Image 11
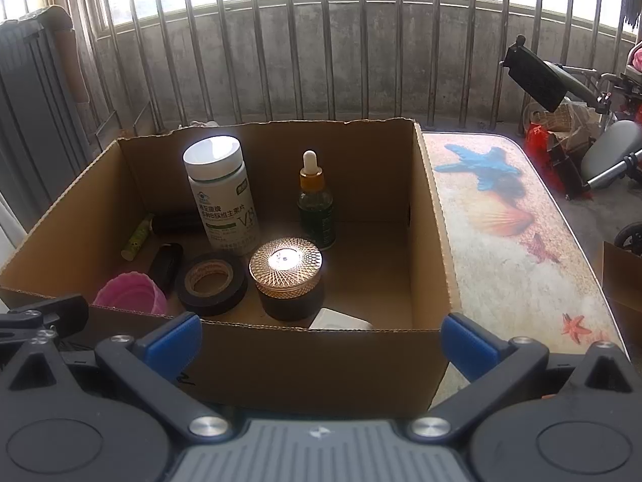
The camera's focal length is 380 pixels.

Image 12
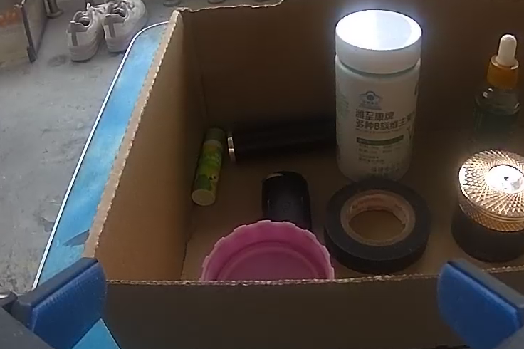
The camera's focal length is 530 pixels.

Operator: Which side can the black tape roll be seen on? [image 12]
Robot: right
